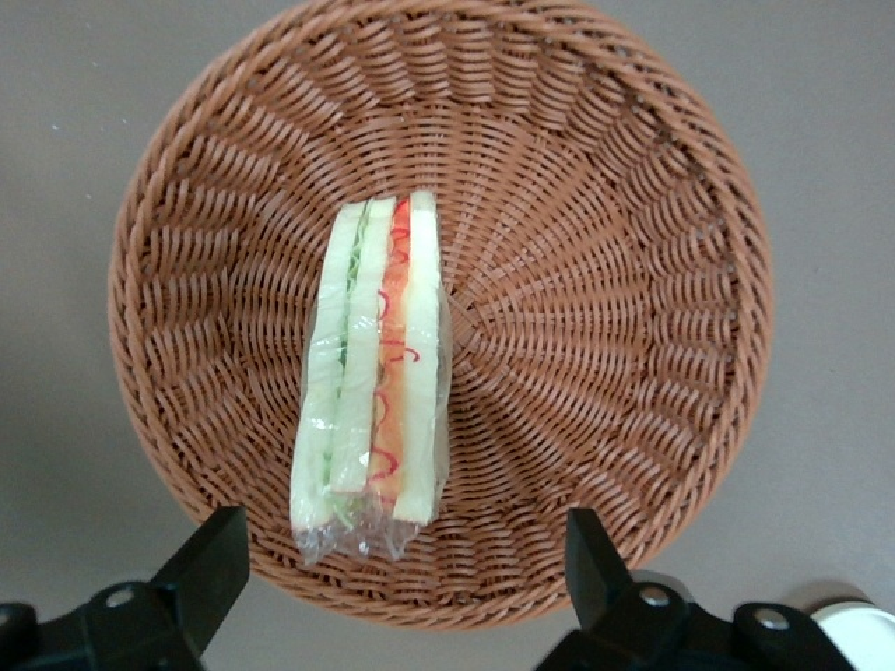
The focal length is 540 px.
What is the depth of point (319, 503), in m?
0.179
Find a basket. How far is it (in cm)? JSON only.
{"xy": [602, 210], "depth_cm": 26.5}
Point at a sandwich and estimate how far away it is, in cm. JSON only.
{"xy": [374, 376], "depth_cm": 19.4}
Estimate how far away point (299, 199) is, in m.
0.267
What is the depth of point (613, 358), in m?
0.278
